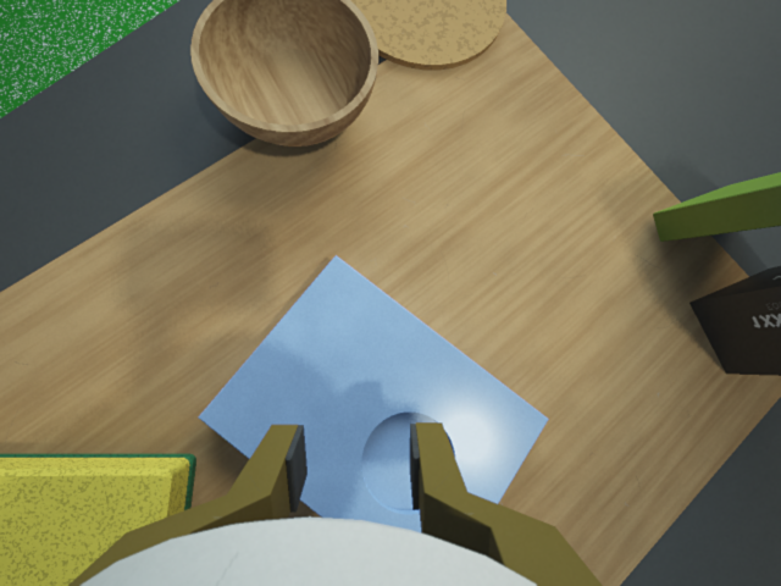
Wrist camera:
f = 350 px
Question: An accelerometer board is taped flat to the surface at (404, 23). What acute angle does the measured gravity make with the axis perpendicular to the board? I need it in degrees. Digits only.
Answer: 0

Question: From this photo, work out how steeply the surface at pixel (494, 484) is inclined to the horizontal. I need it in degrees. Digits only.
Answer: 0

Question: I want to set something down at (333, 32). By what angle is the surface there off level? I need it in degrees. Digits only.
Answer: 62

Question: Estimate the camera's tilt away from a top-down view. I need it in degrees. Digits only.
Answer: 12

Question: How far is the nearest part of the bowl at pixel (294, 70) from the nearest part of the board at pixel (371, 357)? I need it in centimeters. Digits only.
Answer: 5.5

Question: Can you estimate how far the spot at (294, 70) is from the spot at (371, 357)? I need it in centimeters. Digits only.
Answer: 15.9

